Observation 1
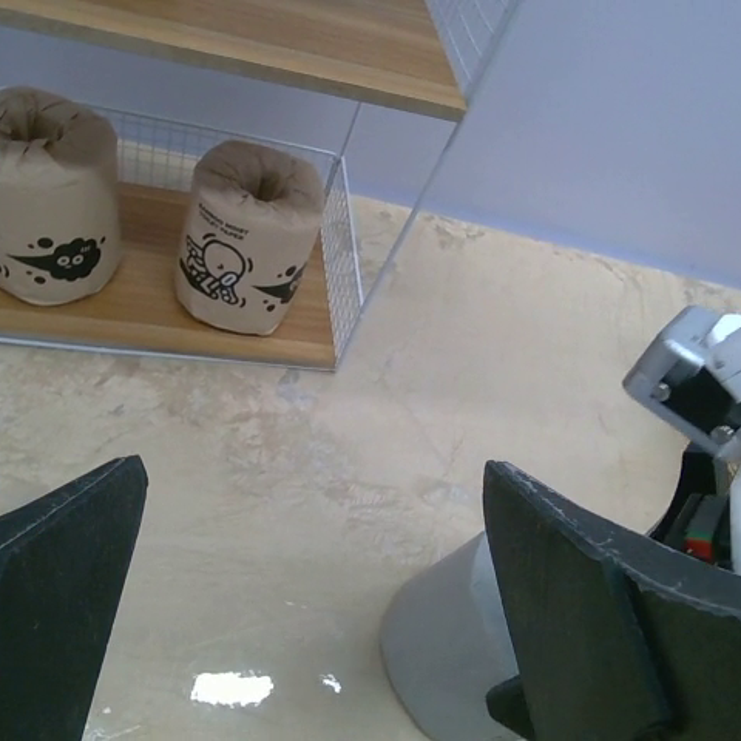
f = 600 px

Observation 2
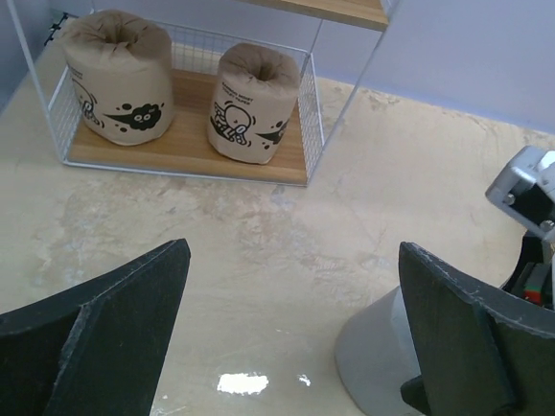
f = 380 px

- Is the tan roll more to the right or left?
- left
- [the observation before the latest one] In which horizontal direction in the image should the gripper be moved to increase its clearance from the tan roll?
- right
